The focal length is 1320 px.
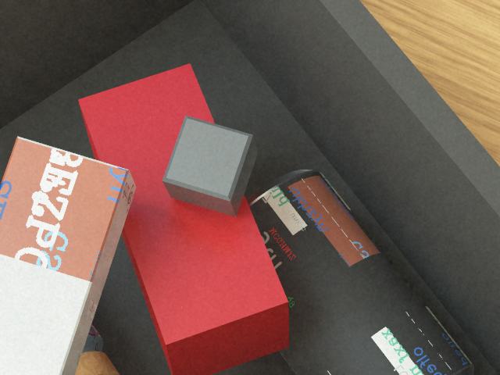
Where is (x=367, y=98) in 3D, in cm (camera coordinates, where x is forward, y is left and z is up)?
(53.5, -4.8, 3.6)

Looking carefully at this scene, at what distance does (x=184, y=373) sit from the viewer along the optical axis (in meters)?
0.55

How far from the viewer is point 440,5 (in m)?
0.69

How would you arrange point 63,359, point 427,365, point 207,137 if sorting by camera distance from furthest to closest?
point 427,365, point 207,137, point 63,359

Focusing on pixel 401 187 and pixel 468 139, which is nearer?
pixel 468 139

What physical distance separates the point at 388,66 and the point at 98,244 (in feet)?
0.42

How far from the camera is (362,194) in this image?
0.65m

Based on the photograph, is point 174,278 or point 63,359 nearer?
point 63,359

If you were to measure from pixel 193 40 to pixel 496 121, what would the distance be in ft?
0.53

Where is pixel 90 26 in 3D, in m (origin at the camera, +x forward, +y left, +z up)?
(0.652, 0.079, 0.079)

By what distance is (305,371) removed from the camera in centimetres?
58.5

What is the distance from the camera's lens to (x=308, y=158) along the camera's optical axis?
66.7 cm

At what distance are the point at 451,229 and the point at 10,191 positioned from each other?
180mm

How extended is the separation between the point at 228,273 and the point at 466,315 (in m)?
0.14

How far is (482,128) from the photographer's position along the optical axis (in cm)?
67.0

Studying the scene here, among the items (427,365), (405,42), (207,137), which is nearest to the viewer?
(207,137)

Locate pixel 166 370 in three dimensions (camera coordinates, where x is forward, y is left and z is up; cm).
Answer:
(63.5, 4.0, -8.8)

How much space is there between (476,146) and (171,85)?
14.8 cm

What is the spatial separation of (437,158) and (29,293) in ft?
0.53

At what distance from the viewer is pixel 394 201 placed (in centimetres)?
59.9

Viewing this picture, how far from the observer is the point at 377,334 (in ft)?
1.86

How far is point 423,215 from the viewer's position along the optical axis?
56.8 centimetres
